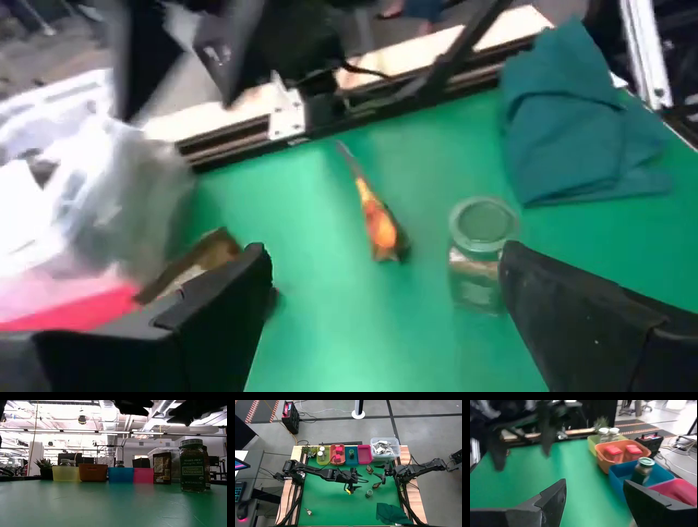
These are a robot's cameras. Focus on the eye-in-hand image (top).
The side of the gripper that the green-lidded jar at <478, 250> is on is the right.
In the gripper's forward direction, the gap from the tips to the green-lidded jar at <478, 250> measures 0.067 m.
